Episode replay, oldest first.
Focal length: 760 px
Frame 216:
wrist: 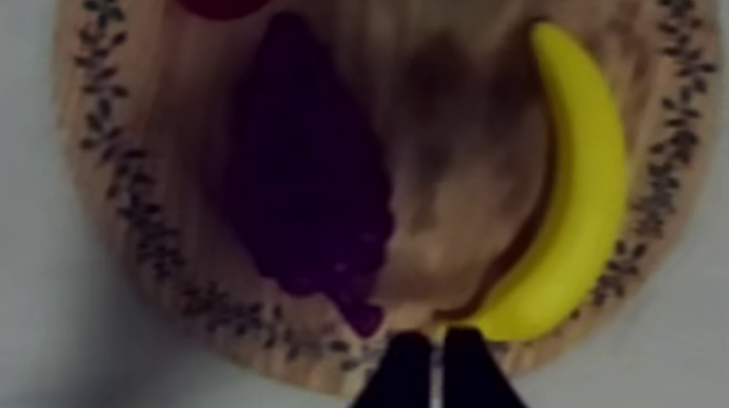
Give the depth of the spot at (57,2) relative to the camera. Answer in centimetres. 29.6 cm.
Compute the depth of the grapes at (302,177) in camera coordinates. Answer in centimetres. 28.0 cm.
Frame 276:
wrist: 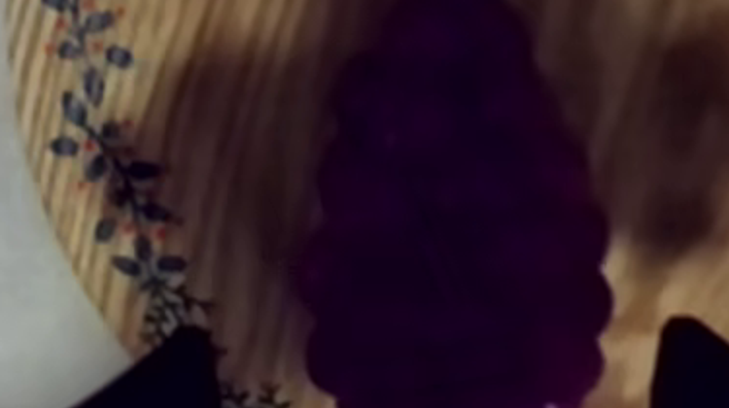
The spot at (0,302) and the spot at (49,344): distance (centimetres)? 1.9 cm.
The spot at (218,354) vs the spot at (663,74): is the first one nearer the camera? No.
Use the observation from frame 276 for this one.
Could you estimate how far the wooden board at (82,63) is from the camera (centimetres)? 16.6 cm.
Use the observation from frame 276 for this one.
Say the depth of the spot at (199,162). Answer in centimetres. 17.4 cm.
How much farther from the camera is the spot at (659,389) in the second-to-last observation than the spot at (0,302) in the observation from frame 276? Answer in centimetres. 16.3 cm.
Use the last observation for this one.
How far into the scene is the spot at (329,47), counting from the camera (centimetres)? 16.5 cm.
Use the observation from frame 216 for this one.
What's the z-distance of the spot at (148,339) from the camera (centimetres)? 32.9 cm.
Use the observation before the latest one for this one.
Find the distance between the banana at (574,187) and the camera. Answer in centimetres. 30.5 cm.
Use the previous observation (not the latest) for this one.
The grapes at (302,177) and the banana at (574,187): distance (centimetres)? 11.3 cm.
